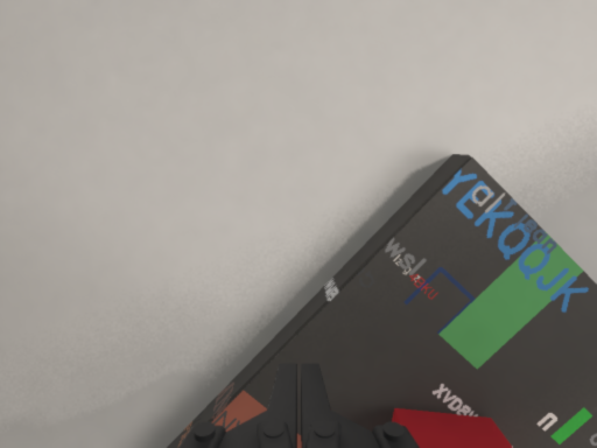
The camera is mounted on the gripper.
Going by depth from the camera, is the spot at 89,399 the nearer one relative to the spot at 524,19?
No.
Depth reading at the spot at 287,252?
151 millimeters.
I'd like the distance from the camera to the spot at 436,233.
136 millimeters.
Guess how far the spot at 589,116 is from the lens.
144 millimeters.
